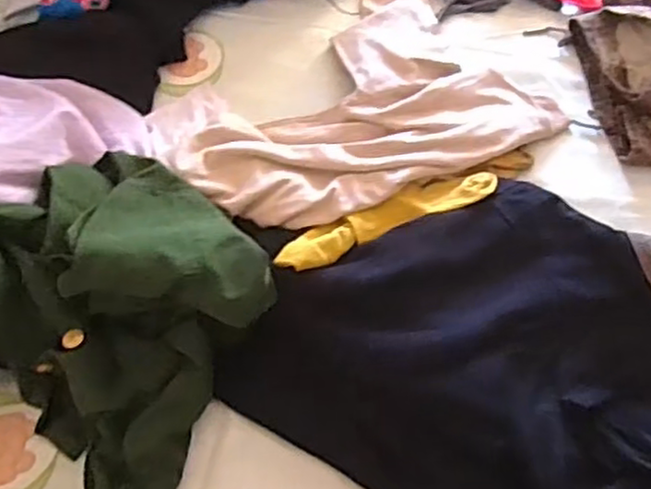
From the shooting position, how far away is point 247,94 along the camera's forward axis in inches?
43.19

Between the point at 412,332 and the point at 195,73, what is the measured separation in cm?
58.0

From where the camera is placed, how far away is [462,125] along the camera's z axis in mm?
976

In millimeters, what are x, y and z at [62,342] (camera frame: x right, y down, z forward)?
(-292, 107, 834)

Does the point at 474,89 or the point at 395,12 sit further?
the point at 395,12

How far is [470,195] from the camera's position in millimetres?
939

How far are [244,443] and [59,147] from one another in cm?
47.1

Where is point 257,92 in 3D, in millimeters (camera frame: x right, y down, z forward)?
(-106, -245, 1097)

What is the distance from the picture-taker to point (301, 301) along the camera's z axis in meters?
0.86

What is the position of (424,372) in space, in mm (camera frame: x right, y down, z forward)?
(120, 150, 825)

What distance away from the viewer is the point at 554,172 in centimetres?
99.1

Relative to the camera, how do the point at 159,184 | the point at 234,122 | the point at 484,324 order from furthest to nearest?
1. the point at 234,122
2. the point at 159,184
3. the point at 484,324

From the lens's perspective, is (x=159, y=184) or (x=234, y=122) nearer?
(x=159, y=184)

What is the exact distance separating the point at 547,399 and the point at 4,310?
2.069 ft

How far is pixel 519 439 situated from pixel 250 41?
30.18 inches

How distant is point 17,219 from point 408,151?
0.50 m

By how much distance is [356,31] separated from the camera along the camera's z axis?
3.646 ft

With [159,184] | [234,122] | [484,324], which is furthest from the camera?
[234,122]

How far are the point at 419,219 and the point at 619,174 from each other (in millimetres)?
326

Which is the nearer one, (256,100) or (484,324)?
(484,324)

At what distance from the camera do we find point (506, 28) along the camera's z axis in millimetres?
1135

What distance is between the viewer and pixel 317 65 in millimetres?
1111

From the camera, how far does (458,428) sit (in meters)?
0.81
